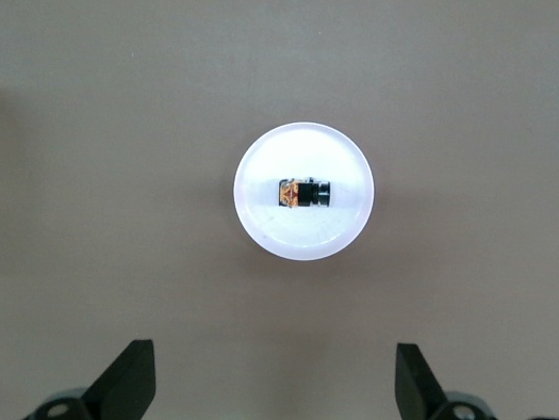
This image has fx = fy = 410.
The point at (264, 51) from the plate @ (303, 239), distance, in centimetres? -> 25.2 centimetres
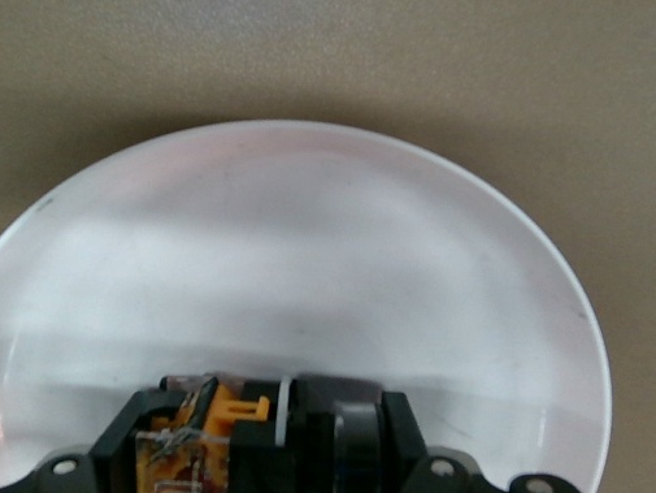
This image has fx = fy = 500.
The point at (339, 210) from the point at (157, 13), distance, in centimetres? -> 6.6 centimetres
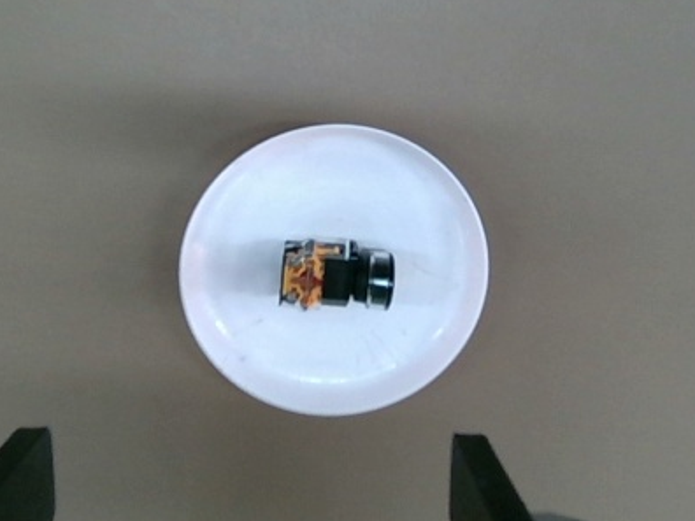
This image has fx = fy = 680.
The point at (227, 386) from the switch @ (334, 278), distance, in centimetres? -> 11.1 centimetres
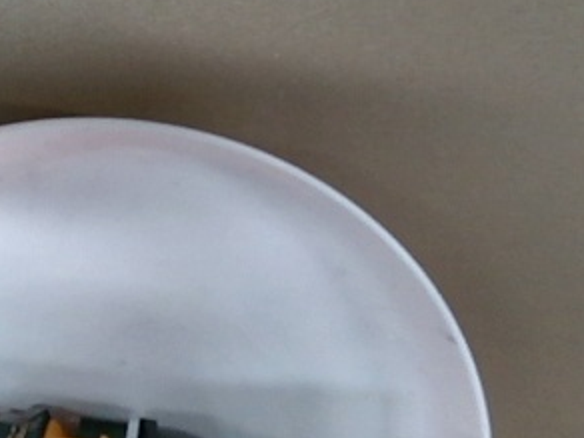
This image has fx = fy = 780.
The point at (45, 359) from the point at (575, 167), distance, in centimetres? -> 13.2 centimetres
